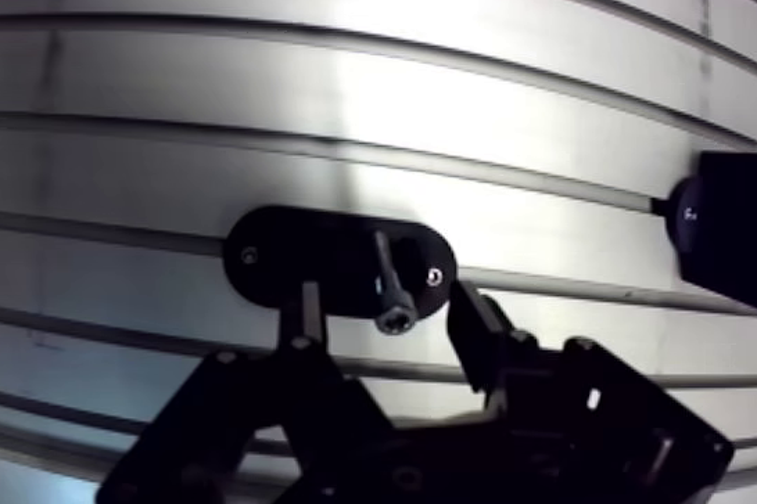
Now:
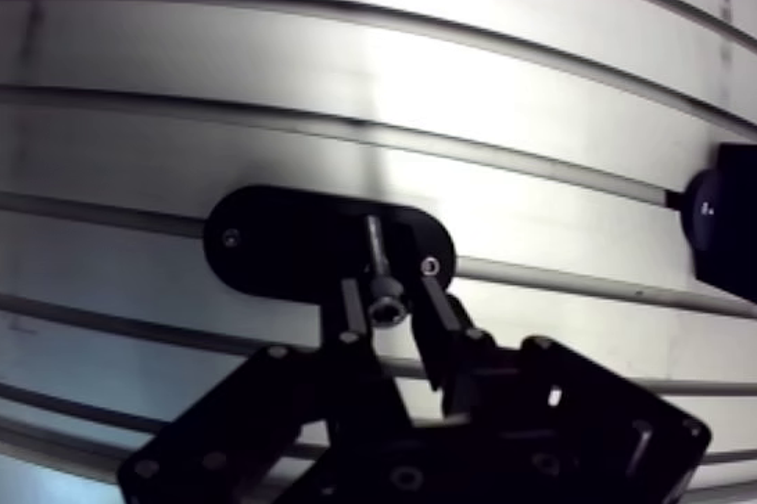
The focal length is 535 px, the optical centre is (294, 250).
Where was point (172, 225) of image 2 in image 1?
[191, 243]
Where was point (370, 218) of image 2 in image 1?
[378, 233]
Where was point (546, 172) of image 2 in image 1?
[538, 185]
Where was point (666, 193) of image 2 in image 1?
[651, 200]
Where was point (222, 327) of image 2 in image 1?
[240, 338]
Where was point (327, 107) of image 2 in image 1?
[330, 131]
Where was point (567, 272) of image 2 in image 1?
[560, 277]
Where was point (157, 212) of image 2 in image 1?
[177, 232]
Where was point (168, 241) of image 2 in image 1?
[188, 259]
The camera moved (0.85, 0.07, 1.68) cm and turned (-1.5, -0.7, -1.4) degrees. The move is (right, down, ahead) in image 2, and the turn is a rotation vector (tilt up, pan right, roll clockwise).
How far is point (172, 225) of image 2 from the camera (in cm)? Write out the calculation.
In image 1: (191, 243)
Lens distortion: small
Without the rotation = (191, 243) rotated by (1.5, 0.7, 1.4) degrees = (198, 227)
Disparity in x = 198 − 172 = 26 px
Pixels from centre = 198 − 294 = -96 px
Depth = (focal length × move right − pixels from centre × move ahead) / disparity = (535 × 0.85 − (-96) × 1.68) / 26 = (454.75 − (-161.28)) / 26 = 616.03 / 26 = 23.7 cm
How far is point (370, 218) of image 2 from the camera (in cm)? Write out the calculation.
In image 1: (378, 233)
Lens distortion: small
Without the rotation = (378, 233) rotated by (1.5, 0.7, 1.4) degrees = (385, 221)
Disparity in x = 385 − 370 = 15 px
Pixels from centre = 385 − 294 = 91 px
Depth = (focal length × move right − pixels from centre × move ahead) / disparity = (535 × 0.85 − 91 × 1.68) / 15 = (454.75 − 152.88) / 15 = 301.87 / 15 = 20.1 cm
